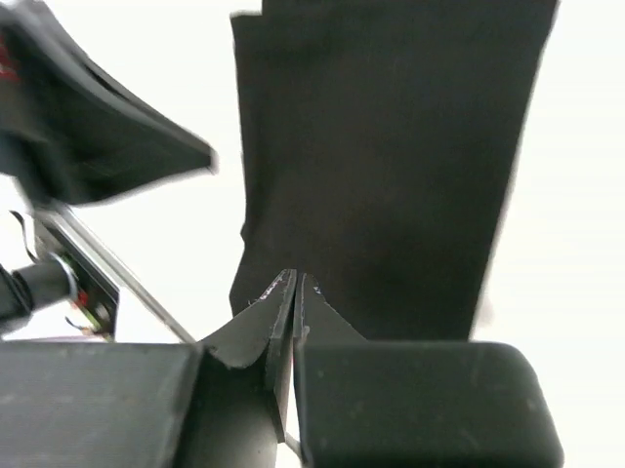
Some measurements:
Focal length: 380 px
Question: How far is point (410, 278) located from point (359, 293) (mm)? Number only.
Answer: 37

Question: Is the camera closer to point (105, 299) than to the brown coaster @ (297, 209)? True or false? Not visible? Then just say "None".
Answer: None

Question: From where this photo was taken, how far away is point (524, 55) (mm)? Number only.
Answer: 163

